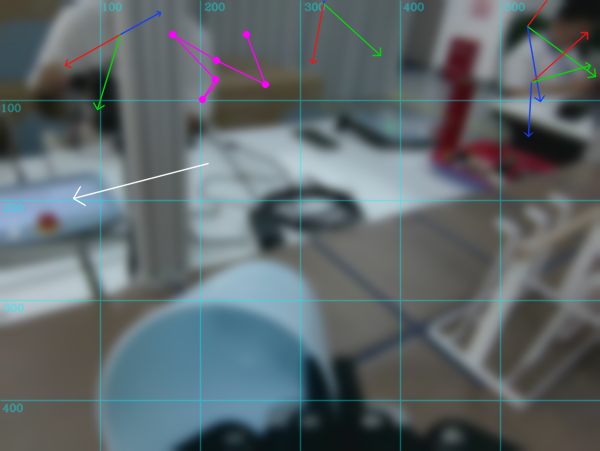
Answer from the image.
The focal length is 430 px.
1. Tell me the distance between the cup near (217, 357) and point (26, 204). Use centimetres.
About 75.6 cm.
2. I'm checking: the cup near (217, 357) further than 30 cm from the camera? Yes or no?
No
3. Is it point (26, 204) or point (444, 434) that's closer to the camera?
Going with point (444, 434).
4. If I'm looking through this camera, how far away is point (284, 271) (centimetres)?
The depth is 21.4 cm.
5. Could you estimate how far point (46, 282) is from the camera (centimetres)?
Roughly 66.8 cm from the viewpoint.
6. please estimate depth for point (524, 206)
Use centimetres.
That's 91.6 cm.
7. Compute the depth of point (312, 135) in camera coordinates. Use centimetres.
135.6 cm from the camera.
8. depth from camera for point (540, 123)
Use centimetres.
That's 186.6 cm.
